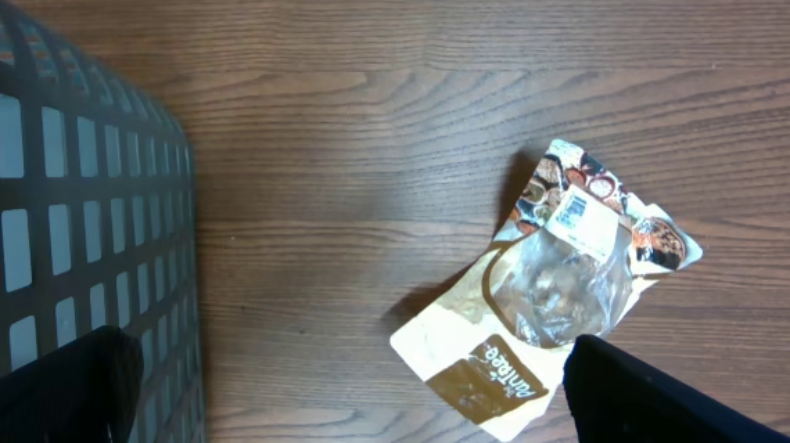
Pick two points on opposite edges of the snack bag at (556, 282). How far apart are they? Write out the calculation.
True size ≈ 21.0 cm
Edges: (454, 407), (631, 193)
Size in the image = √((631 - 454)² + (407 - 193)²) = 278 px
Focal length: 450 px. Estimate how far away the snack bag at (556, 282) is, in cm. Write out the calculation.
Depth = focal length · true size / size in the image = 450 · 21.0 / 278 = 34.0 cm
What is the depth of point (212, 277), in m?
0.38
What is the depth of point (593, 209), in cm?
32.2
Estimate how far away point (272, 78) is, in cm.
37.4
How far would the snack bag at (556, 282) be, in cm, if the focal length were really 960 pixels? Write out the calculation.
Depth = focal length · true size / size in the image = 960 · 21.0 / 278 = 72.5 cm
